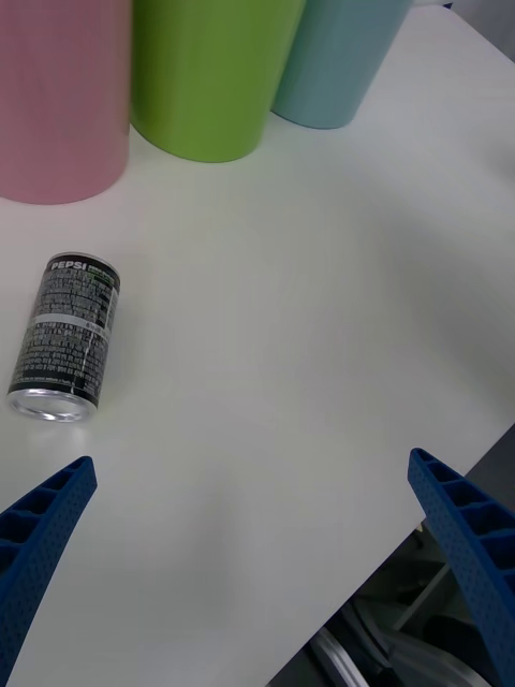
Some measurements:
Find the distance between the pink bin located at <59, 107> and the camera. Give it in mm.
about 293 mm
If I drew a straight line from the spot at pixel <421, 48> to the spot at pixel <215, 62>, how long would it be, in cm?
about 54.2 cm
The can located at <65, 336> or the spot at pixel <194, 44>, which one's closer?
the can located at <65, 336>
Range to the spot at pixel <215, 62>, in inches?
about 13.7 in
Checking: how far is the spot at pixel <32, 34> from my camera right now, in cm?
about 24.9 cm
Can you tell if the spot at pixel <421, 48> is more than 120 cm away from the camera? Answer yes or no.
no
